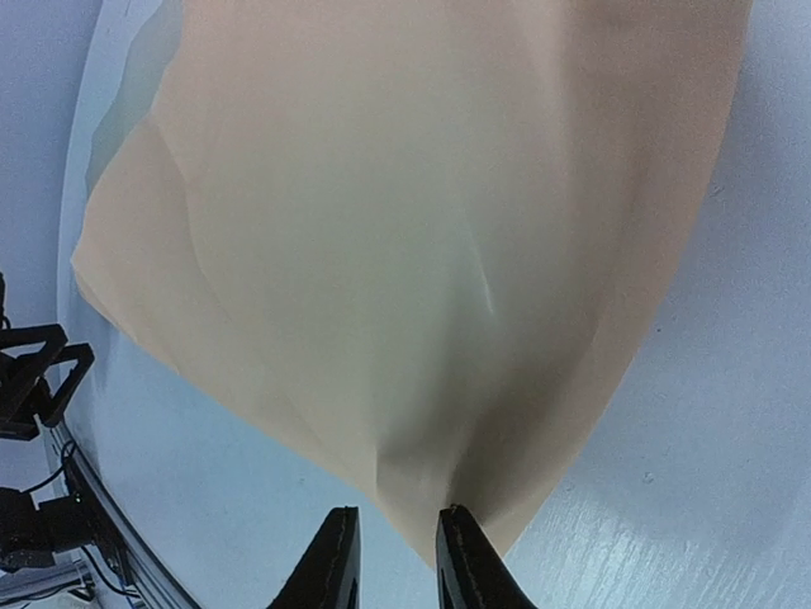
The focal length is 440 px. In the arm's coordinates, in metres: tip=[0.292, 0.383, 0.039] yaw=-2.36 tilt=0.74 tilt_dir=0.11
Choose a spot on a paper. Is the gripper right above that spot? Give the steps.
Paper: at (393, 222)
Where the gripper would land: (478, 470)
Offset right in the image: about -0.031 m
Offset up in the image: about 0.077 m
Image right, in the arm's axes = (cos(yaw), sin(yaw)) = (cos(-2.36), sin(-2.36)) = (-0.710, -0.704)
Image up, in the arm's axes = (-sin(yaw), cos(yaw)) = (0.704, -0.710)
Move = offset right * image right + offset up * image up = -0.031 * (-0.710, -0.704) + 0.077 * (0.704, -0.710) = (0.076, -0.033) m
New position = tip + move = (0.292, 0.383) + (0.076, -0.033) = (0.368, 0.350) m
Length of the move = sqrt(0.076^2 + (-0.033)^2) = 0.083 m
Lined up (within 0.02 m)? 0.083 >= 0.02, so no
